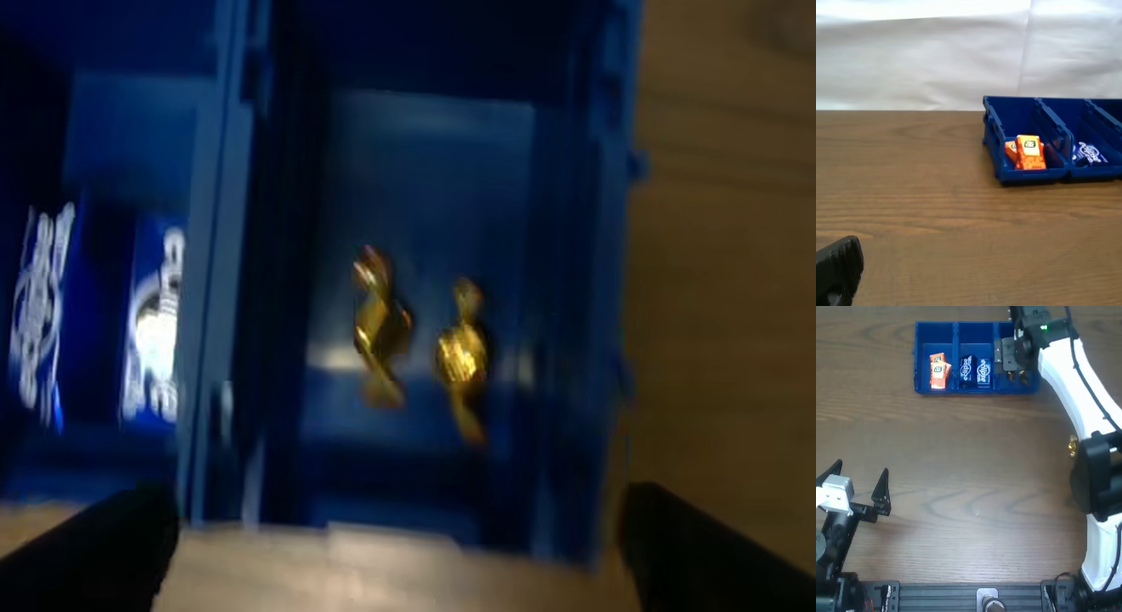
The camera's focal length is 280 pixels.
Prompt: lateral delta fingertips to the tray at (1038,174)
Response: 5.1 cm right

